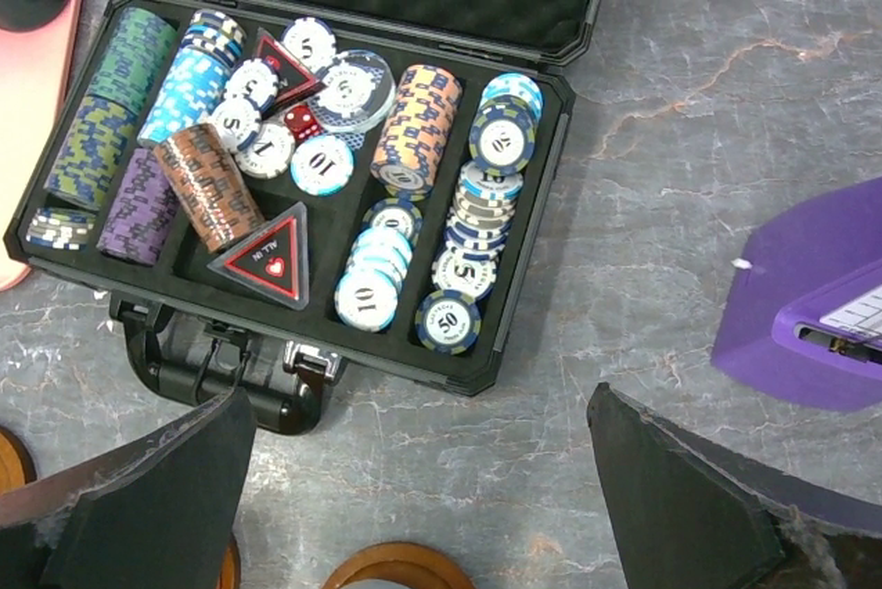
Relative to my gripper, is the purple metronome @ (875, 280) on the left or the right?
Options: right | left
right
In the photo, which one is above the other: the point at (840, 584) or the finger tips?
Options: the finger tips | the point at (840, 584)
the finger tips
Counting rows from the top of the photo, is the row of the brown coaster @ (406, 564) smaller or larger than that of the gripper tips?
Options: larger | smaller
larger
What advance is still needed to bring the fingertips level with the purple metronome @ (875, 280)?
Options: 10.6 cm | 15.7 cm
10.6 cm
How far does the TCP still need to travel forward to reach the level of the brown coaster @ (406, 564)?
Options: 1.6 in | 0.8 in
1.6 in
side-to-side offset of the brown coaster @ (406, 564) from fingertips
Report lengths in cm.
1.1 cm left.
